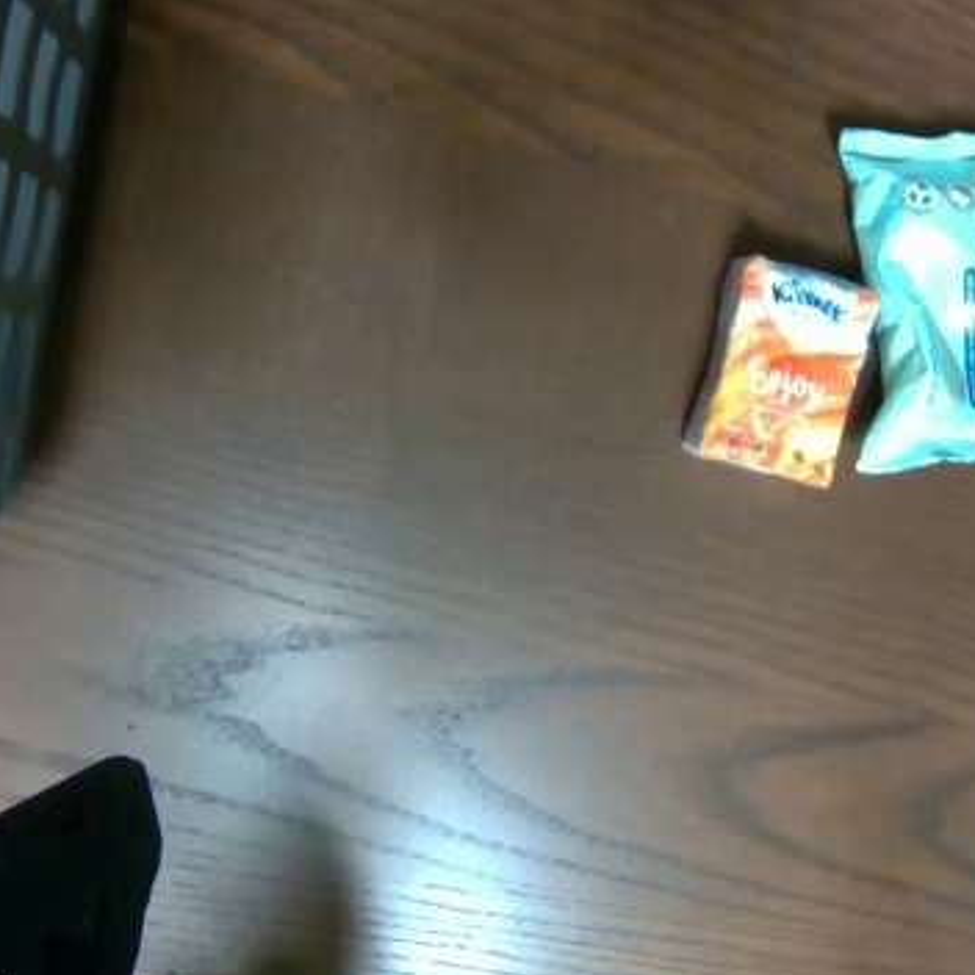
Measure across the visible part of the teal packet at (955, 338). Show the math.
Real size ≈ 11.8 cm
Edge pixels: (954, 133), (957, 460)
Size in pixels = √((957 - 954)² + (460 - 133)²) = 327 px
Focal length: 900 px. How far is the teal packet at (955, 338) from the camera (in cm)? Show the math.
Distance = focal length · real size / size in pixels = 900 · 11.8 / 327 = 32.5 cm
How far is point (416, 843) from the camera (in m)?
0.345
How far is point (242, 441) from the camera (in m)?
0.316
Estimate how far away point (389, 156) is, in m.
0.312
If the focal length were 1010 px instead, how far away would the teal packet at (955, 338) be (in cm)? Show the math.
Distance = focal length · real size / size in pixels = 1010 · 11.8 / 327 = 36.4 cm
